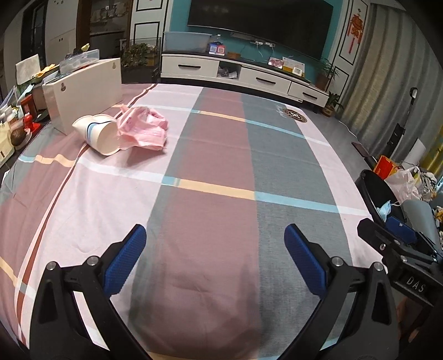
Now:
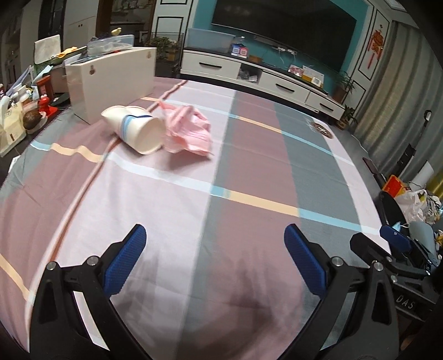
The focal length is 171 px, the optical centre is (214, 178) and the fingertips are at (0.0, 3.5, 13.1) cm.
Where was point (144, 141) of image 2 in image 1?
[105, 143]
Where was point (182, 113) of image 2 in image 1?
[131, 114]
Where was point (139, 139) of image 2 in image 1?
[100, 143]
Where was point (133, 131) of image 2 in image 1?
[95, 136]
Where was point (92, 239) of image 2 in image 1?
[63, 229]
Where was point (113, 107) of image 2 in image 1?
[82, 117]
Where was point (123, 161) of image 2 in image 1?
[90, 163]
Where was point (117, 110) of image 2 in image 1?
[85, 119]
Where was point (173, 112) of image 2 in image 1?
[123, 115]
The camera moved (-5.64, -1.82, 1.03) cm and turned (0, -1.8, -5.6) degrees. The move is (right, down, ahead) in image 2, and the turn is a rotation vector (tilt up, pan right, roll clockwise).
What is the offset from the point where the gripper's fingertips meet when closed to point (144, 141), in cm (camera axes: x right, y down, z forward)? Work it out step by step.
In image 1: (105, 143)
Lens distortion: too large to triangulate
Depth ≈ 20.8 cm
Right of the camera ≈ -9.2 cm
Down from the camera ≈ -4.9 cm
From the fingertips = (right, down, depth) - fingertips = (-9.2, -4.9, 20.8) - (0.0, 3.5, 13.1) = (-9.2, -8.4, 7.7) cm
Would the fingertips close on that exact spot? no
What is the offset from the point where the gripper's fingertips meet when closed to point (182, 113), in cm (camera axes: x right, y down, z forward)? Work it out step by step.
In image 1: (131, 114)
Lens distortion: too large to triangulate
Depth ≈ 18.4 cm
Right of the camera ≈ -3.7 cm
Down from the camera ≈ -7.5 cm
From the fingertips = (right, down, depth) - fingertips = (-3.7, -7.5, 18.4) - (0.0, 3.5, 13.1) = (-3.7, -11.0, 5.3) cm
Would the fingertips close on that exact spot? no
